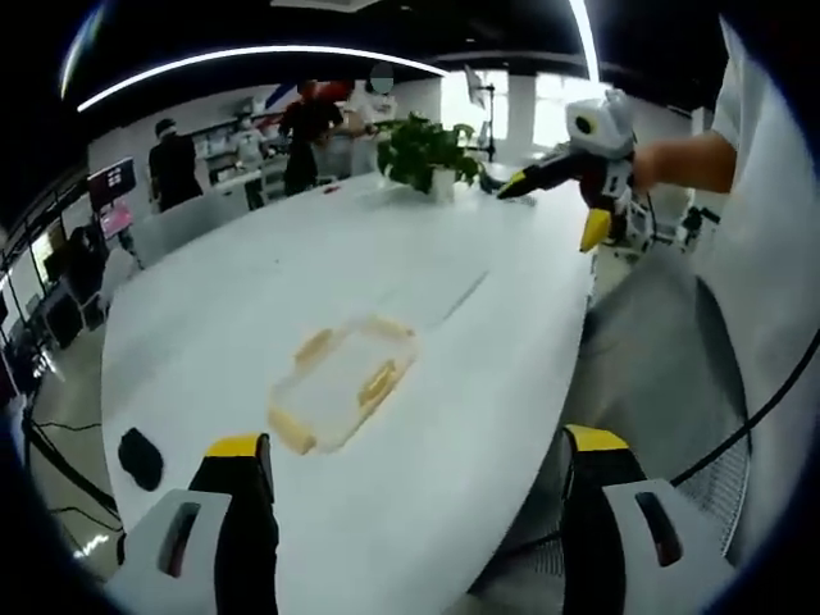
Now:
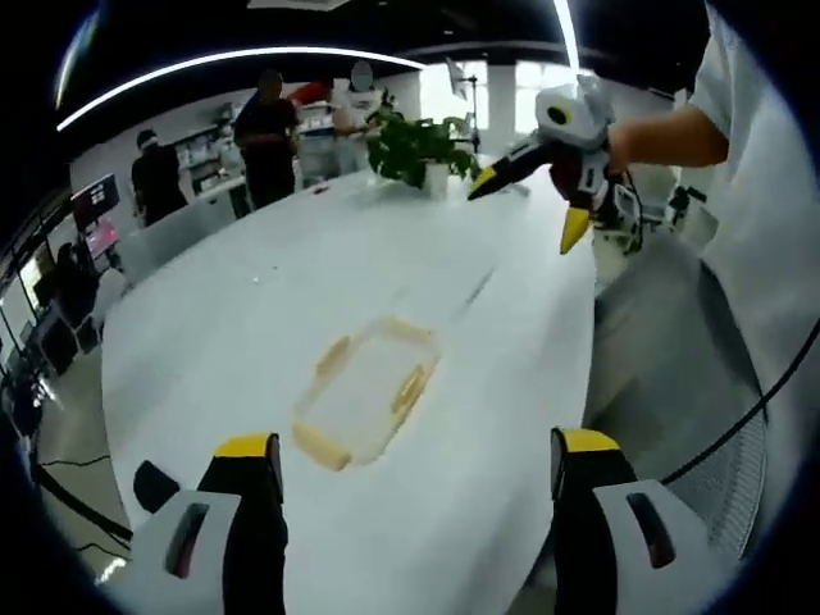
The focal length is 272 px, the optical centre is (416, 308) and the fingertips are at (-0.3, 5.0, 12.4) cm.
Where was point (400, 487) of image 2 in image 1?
[359, 476]
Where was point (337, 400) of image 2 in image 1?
[312, 389]
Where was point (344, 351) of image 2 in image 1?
[324, 344]
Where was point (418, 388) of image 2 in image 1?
[389, 384]
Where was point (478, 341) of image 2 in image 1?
[458, 343]
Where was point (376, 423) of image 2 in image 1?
[345, 413]
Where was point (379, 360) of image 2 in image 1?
[357, 355]
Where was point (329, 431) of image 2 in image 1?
[302, 418]
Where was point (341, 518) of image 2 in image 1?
[301, 499]
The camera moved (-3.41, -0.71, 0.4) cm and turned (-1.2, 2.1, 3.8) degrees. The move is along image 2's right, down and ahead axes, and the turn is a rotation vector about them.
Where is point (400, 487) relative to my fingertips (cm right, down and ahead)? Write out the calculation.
Match in image 1: (359, 476)
Lens distortion: too large to triangulate
Depth: about 20.2 cm
Right of the camera: about -1.4 cm
Down from the camera: about 15.8 cm
From the fingertips = (right, down, depth) - fingertips = (-1.4, 15.8, 20.2) - (-0.3, 5.0, 12.4) = (-1.1, 10.8, 7.8) cm
Would the fingertips close on that exact spot? no
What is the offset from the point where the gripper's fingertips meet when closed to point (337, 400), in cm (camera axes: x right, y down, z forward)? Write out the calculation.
Match in image 1: (312, 389)
Lens distortion: too large to triangulate
Depth: about 27.8 cm
Right of the camera: about -8.7 cm
Down from the camera: about 10.1 cm
From the fingertips = (right, down, depth) - fingertips = (-8.7, 10.1, 27.8) - (-0.3, 5.0, 12.4) = (-8.4, 5.1, 15.4) cm
Would the fingertips close on that exact spot? no
